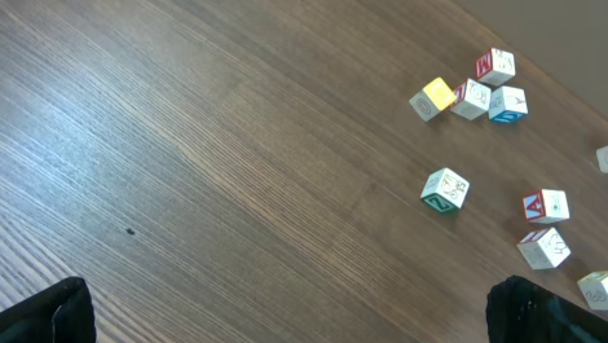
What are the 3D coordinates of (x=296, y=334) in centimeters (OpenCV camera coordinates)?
(-0.6, 13.5, 35.6)

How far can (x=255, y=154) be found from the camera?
1.286 feet

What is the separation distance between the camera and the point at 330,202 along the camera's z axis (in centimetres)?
40.0

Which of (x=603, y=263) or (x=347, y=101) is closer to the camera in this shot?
(x=347, y=101)

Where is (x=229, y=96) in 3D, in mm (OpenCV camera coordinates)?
(-72, -73, 403)

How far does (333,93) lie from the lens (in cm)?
43.8

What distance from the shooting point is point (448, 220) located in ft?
1.416

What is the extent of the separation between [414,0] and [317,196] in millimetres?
292

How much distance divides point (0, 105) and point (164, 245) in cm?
18.0

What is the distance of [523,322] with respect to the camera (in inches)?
3.48

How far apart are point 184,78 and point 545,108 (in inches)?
17.16

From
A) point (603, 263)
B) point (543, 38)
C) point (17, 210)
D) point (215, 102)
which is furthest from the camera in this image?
point (543, 38)

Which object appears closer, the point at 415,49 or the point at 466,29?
the point at 415,49

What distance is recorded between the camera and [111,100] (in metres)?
0.369

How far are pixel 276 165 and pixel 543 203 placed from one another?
28.0 cm

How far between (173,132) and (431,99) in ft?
0.857

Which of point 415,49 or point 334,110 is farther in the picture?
point 415,49

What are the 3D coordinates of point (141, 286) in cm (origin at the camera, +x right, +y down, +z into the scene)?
(-12.8, 9.0, 33.2)

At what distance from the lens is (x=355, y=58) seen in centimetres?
46.1

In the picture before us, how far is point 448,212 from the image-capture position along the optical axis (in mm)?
434

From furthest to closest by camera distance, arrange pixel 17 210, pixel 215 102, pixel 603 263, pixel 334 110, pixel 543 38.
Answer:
pixel 543 38
pixel 603 263
pixel 334 110
pixel 215 102
pixel 17 210

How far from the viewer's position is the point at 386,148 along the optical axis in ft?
1.432

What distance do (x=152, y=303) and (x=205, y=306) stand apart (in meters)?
0.041
